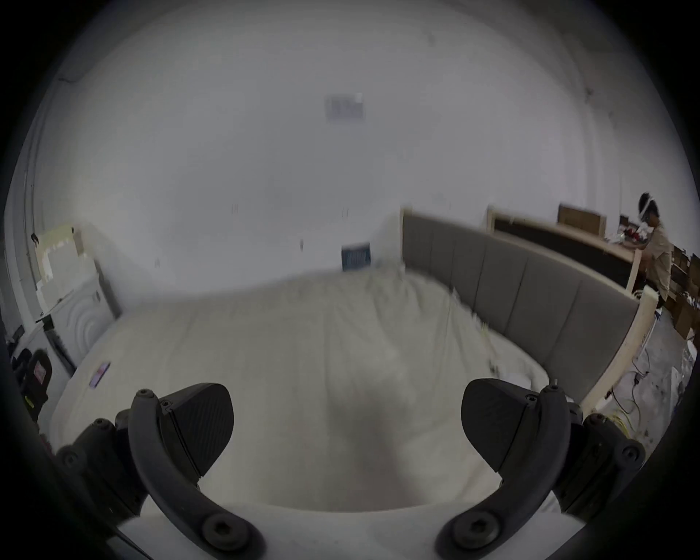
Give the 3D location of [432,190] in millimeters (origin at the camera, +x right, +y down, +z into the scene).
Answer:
(545, -596, 1219)

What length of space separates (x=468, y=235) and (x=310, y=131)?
95.0cm

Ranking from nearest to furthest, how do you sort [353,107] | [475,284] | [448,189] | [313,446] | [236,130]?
[313,446]
[475,284]
[236,130]
[353,107]
[448,189]

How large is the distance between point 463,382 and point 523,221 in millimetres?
1346

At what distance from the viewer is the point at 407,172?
1134 mm

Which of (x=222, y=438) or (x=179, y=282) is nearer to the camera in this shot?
(x=222, y=438)

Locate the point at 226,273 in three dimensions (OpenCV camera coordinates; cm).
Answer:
(-74.5, -4.0, 110.6)

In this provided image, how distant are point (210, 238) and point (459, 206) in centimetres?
165.3

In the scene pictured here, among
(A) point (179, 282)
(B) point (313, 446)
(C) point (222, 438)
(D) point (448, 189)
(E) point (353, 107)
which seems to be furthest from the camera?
(D) point (448, 189)

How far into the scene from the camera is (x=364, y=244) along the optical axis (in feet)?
4.12

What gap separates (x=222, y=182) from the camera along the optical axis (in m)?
0.91

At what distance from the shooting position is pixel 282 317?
76.8cm

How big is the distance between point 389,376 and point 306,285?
652 millimetres

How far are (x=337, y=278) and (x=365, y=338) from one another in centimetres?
48.1

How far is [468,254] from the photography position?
642 millimetres

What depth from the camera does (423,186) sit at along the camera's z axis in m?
1.20

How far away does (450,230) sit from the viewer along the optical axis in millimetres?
729

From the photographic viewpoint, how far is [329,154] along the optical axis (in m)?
1.00

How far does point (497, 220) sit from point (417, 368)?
4.929ft

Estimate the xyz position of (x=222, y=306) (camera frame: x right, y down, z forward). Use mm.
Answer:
(-633, 126, 894)

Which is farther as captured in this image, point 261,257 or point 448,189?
point 448,189

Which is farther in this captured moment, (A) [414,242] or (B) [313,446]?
(A) [414,242]

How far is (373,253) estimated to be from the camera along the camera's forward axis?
4.238 ft
